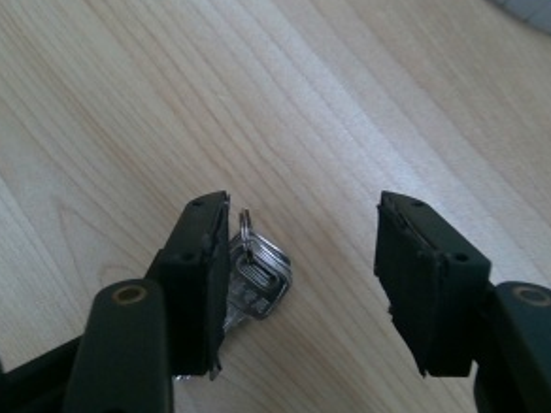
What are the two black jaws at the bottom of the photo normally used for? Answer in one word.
Gripping
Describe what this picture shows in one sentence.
Two black gripper fingers are open above a light wood-grain surface, with a small shiny silver object partly hidden behind the left finger and the edge of a grey object in the top right corner.
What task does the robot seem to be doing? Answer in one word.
Grasping
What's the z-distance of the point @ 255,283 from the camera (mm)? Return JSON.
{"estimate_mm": 145}
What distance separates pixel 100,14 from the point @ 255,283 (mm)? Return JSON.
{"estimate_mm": 117}
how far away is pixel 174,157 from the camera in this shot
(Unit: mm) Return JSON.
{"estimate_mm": 151}
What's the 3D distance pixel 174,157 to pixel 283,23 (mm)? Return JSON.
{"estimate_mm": 64}
